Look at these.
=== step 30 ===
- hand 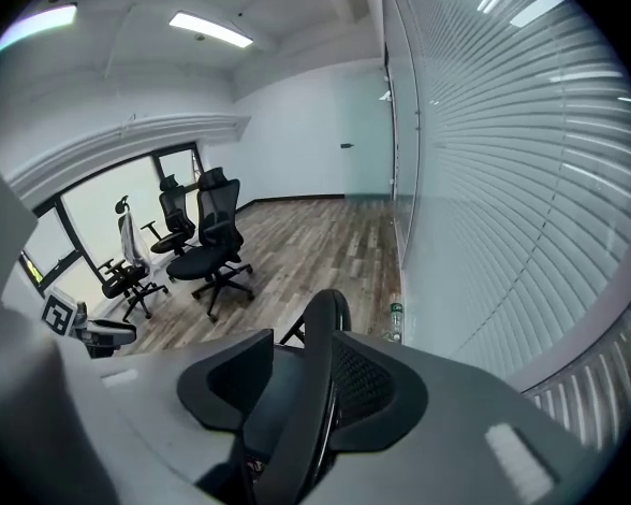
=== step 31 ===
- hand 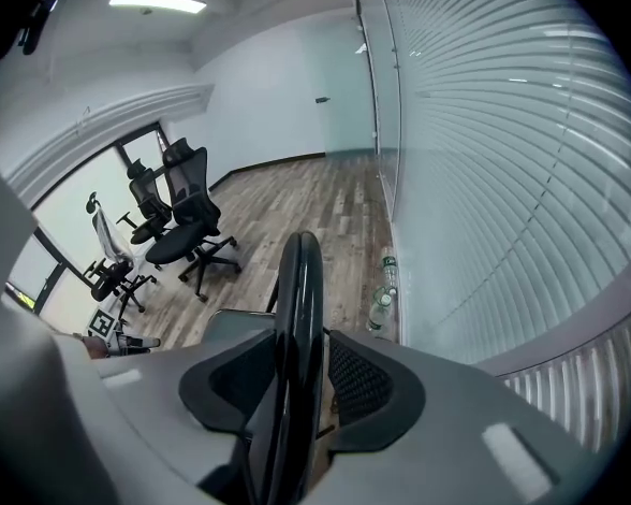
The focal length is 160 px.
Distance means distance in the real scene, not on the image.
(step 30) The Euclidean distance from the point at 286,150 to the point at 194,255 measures 8 feet.
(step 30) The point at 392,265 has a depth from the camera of 5 feet.
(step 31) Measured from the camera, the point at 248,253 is 4 feet away.
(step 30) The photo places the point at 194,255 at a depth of 4 feet.
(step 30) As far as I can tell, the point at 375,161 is 8 feet from the camera.
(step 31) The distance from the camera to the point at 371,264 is 3 feet.
